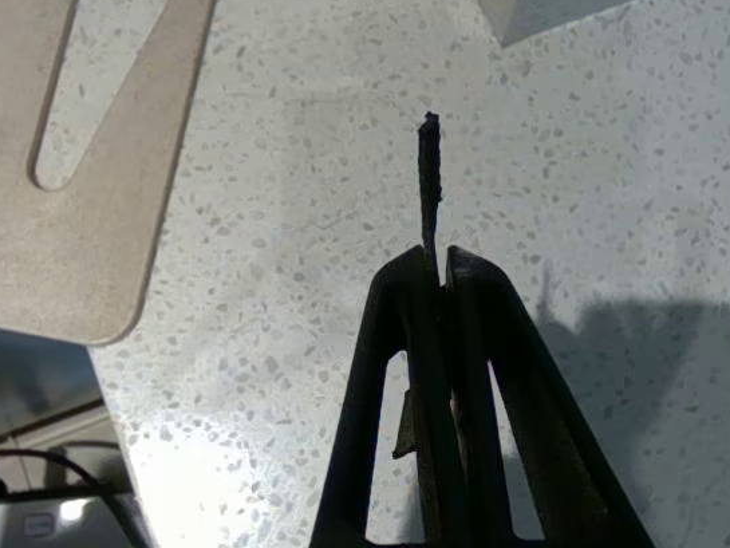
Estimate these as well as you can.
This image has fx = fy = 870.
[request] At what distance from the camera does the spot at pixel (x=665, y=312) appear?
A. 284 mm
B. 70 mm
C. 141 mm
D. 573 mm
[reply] A. 284 mm
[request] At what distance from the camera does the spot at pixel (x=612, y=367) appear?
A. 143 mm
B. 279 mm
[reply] B. 279 mm
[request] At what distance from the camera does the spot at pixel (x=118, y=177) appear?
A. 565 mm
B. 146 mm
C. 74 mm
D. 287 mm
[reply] D. 287 mm
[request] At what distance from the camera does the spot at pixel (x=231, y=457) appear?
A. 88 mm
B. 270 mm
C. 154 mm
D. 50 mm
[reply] B. 270 mm
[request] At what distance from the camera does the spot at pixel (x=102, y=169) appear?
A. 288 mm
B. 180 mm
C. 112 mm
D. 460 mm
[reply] A. 288 mm
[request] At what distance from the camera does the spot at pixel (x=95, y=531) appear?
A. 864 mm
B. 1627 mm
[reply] A. 864 mm
